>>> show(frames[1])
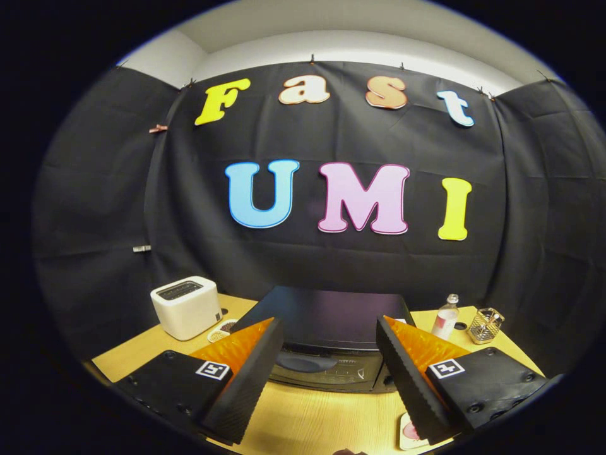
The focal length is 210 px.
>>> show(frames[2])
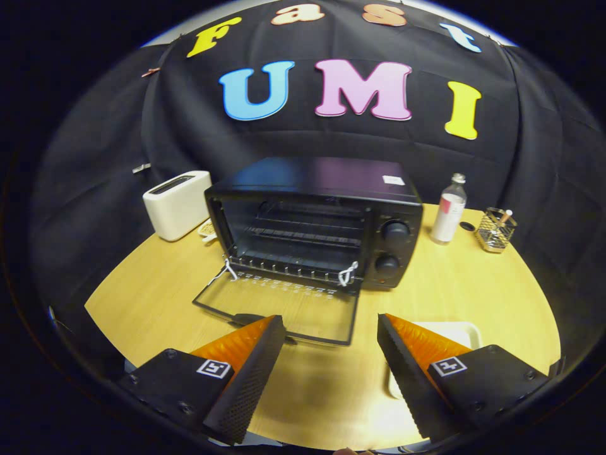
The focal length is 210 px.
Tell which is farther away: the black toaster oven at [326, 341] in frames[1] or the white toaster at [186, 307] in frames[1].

the white toaster

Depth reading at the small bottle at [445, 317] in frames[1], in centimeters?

38.7 cm

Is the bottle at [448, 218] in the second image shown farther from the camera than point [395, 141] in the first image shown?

no

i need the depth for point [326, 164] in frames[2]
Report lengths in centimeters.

39.3 cm

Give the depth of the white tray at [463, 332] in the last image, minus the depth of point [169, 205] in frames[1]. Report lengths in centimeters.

-69.7 cm

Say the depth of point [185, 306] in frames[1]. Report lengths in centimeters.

46.7 cm

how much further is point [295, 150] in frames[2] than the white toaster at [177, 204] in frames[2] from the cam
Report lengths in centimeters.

26.6 cm

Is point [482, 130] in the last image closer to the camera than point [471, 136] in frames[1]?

yes

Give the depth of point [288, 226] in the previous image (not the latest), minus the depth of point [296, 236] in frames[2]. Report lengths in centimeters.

40.0 cm

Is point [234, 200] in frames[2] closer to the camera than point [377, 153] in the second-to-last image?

yes

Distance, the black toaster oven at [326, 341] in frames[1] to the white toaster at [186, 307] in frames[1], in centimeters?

41.4 cm

